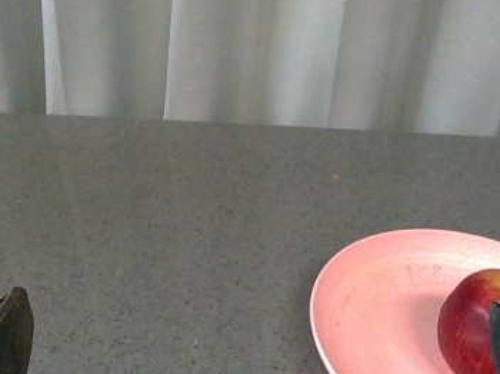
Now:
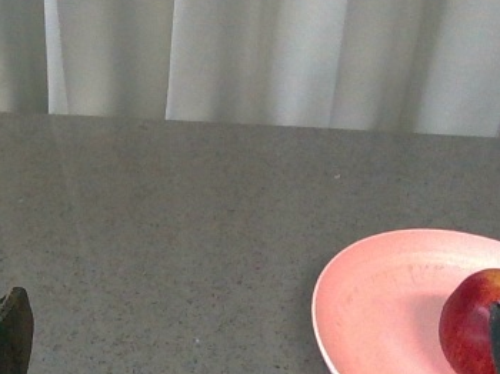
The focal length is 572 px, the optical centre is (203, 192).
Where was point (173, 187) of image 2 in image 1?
[171, 188]
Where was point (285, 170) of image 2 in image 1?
[283, 170]
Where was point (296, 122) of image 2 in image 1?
[294, 121]
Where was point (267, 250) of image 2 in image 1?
[266, 250]
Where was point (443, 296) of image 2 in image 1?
[441, 296]
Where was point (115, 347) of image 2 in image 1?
[112, 348]
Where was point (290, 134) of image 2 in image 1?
[289, 134]
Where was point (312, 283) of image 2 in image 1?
[310, 284]
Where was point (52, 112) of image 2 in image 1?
[50, 112]
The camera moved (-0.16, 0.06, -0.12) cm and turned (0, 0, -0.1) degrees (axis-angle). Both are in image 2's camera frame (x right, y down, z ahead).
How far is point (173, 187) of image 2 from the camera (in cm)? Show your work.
In image 1: (171, 188)
Lens distortion: small
Without the rotation = (171, 188) rotated by (0, 0, 0.1) degrees = (171, 188)
Shift in x = 171 - 173 = -2 px, too small to triangulate
Estimated depth ≈ 60.0 cm
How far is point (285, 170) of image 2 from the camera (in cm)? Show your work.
In image 1: (283, 170)
Lens distortion: small
Without the rotation = (283, 170) rotated by (0, 0, 0.1) degrees = (283, 170)
Shift in x = 283 - 285 = -2 px, too small to triangulate
Estimated depth ≈ 63.4 cm
